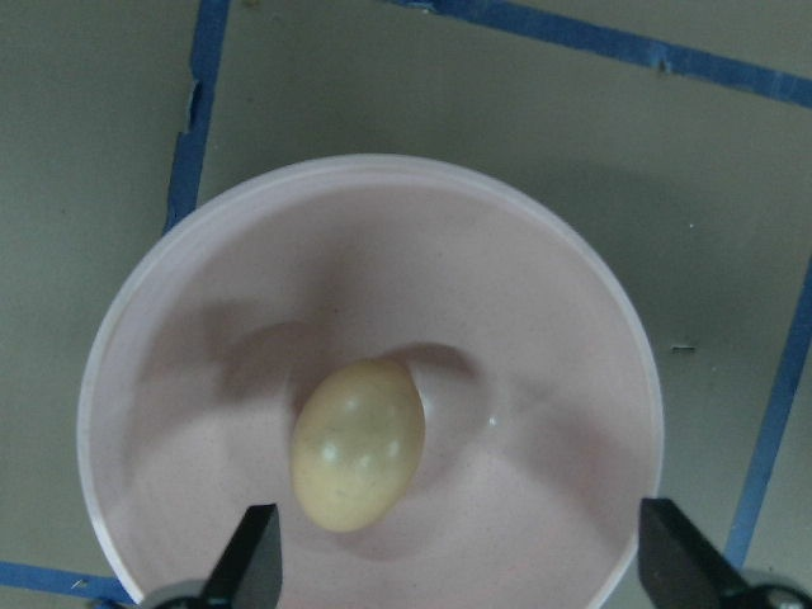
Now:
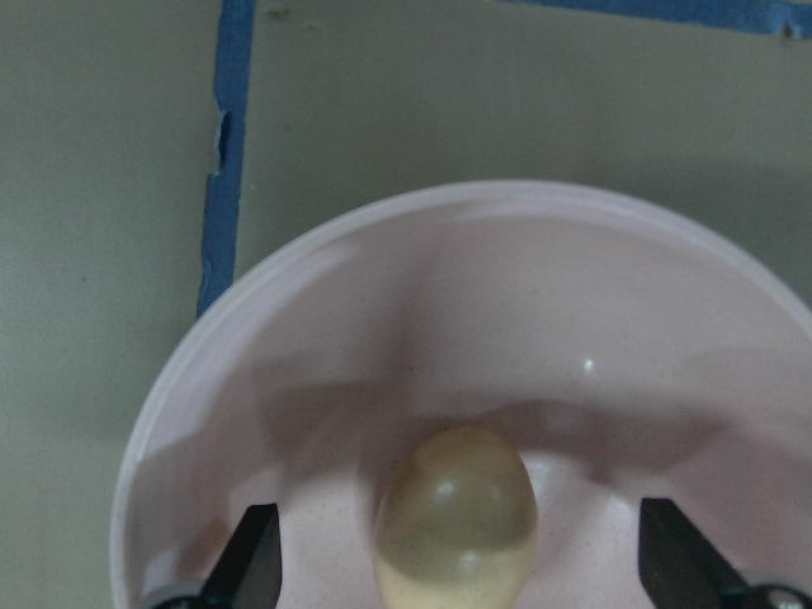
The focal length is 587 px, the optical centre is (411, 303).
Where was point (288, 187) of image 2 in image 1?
[246, 150]
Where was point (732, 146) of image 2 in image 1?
[611, 154]
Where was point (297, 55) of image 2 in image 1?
[262, 40]
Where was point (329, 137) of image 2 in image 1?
[284, 112]
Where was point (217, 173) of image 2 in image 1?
[187, 132]
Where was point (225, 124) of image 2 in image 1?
[196, 92]
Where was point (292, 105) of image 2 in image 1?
[255, 82]
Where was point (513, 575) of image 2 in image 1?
[399, 475]
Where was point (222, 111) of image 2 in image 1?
[195, 80]
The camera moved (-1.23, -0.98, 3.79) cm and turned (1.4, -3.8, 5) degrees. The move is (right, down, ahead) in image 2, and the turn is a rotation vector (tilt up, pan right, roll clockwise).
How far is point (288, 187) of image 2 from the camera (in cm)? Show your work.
Same point in image 1: (246, 150)
Lens distortion: small
With the camera's turn undone = (246, 150) rotated by (-1.4, 3.8, -5) degrees = (276, 181)
Parallax in x = 276 - 288 = -12 px
Pixels from centre = 276 - 411 = -135 px
Depth = (focal length * move right - pixels from centre * move ahead) / parallax = (587 * (-1.23) - (-135) * 3.79) / (-12) = (-722.01 - (-511.65)) / (-12) = -210.36 / (-12) = 17.5 cm
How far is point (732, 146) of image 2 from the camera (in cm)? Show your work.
Same point in image 1: (611, 154)
Lens distortion: small
With the camera's turn undone = (611, 154) rotated by (-1.4, 3.8, -5) degrees = (640, 147)
Parallax in x = 640 - 732 = -92 px
Pixels from centre = 640 - 411 = 229 px
Depth = (focal length * move right - pixels from centre * move ahead) / parallax = (587 * (-1.23) - 229 * 3.79) / (-92) = (-722.01 - 867.91) / (-92) = -1589.92 / (-92) = 17.3 cm
